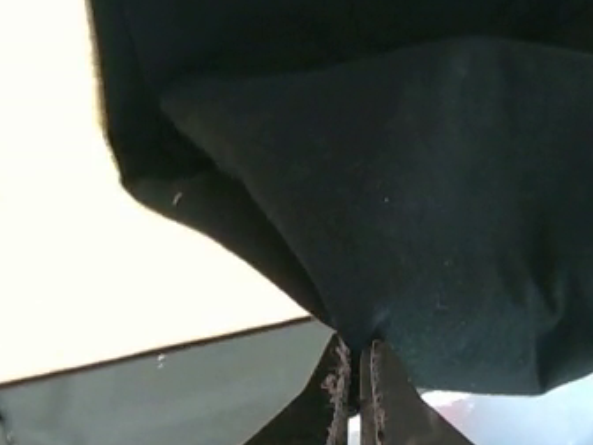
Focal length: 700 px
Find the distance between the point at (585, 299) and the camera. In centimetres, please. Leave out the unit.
19.4
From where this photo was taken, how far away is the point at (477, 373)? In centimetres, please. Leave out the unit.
18.2
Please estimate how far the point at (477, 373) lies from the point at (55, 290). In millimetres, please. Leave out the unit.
239
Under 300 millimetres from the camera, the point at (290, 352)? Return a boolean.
false
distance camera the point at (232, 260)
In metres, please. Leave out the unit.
0.385
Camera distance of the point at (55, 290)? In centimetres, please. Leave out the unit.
35.4
